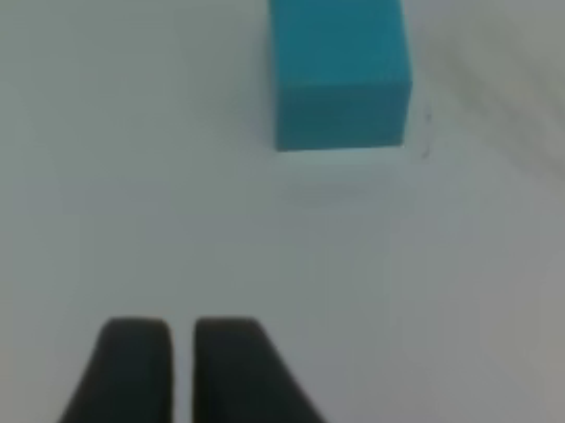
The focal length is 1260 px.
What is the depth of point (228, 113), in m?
0.399
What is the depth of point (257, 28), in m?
0.418
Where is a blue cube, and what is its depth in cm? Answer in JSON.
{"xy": [338, 26], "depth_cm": 37.0}
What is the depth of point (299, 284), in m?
0.362
